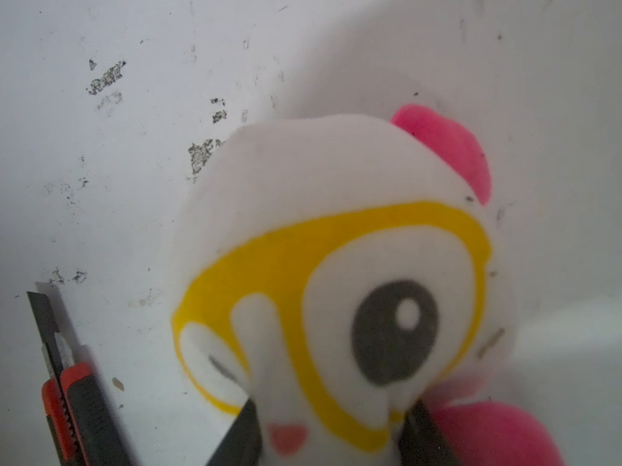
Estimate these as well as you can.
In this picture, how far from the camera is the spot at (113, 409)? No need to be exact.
approximately 19 centimetres

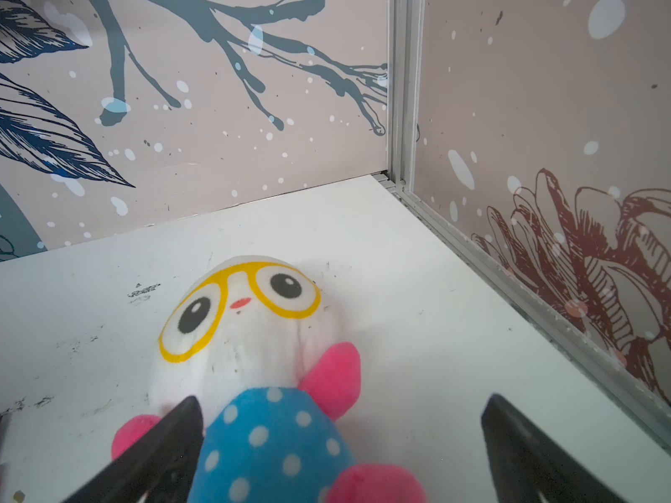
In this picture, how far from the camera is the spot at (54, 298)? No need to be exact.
approximately 32 centimetres

